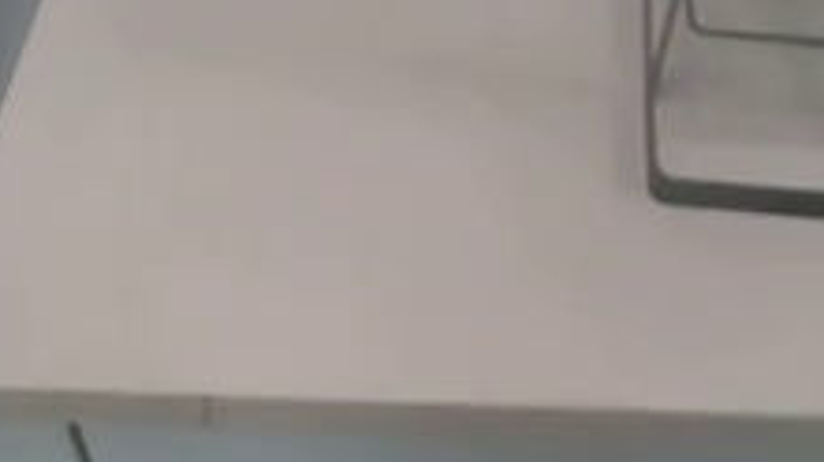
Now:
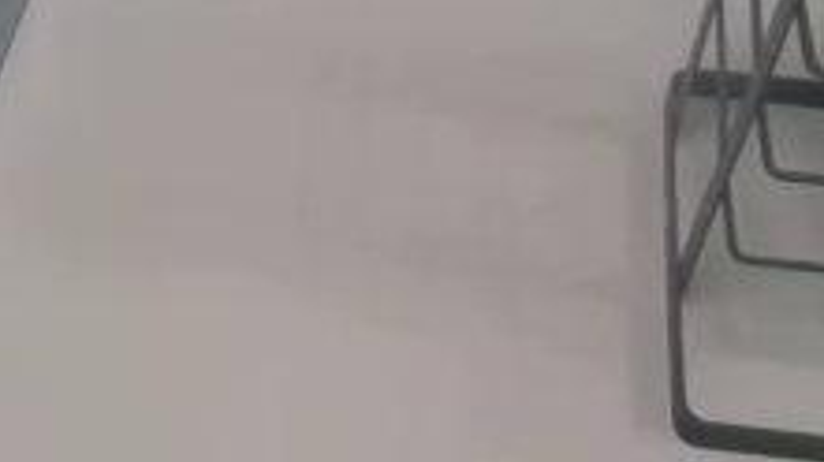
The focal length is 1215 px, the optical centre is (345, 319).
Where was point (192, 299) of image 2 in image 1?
[235, 101]
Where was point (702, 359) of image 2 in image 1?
[673, 136]
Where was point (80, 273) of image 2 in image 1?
[139, 83]
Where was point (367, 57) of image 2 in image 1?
out of view
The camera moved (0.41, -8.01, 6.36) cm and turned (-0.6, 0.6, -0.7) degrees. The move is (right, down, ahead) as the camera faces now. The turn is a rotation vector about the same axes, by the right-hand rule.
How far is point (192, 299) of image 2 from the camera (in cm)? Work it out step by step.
Same point in image 1: (235, 101)
Lens distortion: small
Corrected for the turn = (235, 101) rotated by (0.6, -0.6, 0.7) degrees = (225, 86)
Parallax in y = 86 - 299 = -213 px
Pixels from centre = 86 - 319 = -233 px
Depth = (focal length · move down - pixels from centre · move ahead) / parallax = (1215 · (-8.01) - (-233) · 6.36) / (-213) = (-9732.15 - (-1481.88)) / (-213) = -8250.27 / (-213) = 38.7 cm
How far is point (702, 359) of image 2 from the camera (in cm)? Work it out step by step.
Same point in image 1: (673, 136)
Lens distortion: small
Corrected for the turn = (673, 136) rotated by (0.6, -0.6, 0.7) degrees = (662, 127)
Parallax in y = 127 - 359 = -232 px
Pixels from centre = 127 - 319 = -192 px
Depth = (focal length · move down - pixels from centre · move ahead) / parallax = (1215 · (-8.01) - (-192) · 6.36) / (-232) = (-9732.15 - (-1221.12)) / (-232) = -8511.03 / (-232) = 36.7 cm
